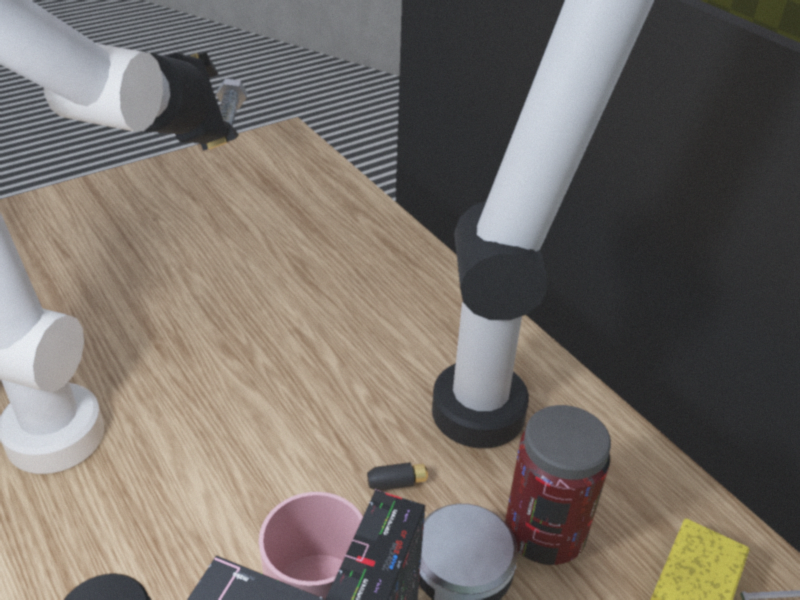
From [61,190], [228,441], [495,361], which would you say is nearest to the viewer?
[495,361]

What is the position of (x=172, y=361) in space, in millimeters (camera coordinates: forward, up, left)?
(882, -65, 239)

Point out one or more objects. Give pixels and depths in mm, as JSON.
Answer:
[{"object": "bolt", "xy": [231, 99], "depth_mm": 983}, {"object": "can", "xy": [467, 554], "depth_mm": 677}]

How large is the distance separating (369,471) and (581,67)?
39.5 cm

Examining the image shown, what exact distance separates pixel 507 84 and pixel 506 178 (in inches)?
21.57

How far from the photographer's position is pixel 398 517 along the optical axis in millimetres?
538

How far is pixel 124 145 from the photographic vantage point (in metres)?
2.83

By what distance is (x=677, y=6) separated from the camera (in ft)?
2.87

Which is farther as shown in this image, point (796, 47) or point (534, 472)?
point (796, 47)

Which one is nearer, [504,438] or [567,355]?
[504,438]

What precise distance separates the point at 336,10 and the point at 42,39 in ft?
9.28

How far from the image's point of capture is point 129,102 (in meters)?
0.70

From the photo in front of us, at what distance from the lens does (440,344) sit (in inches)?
36.02

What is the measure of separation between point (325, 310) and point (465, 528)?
1.119 ft

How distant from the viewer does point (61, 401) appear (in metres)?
0.75

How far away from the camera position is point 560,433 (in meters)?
0.65

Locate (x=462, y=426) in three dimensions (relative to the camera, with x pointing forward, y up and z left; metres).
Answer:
(0.787, -0.119, -0.059)

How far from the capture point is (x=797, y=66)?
0.79 meters
